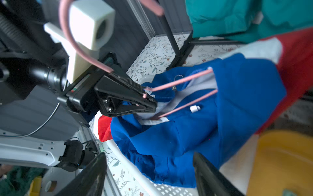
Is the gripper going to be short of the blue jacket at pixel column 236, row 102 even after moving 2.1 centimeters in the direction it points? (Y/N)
Y
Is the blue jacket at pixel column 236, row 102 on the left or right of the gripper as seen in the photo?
right
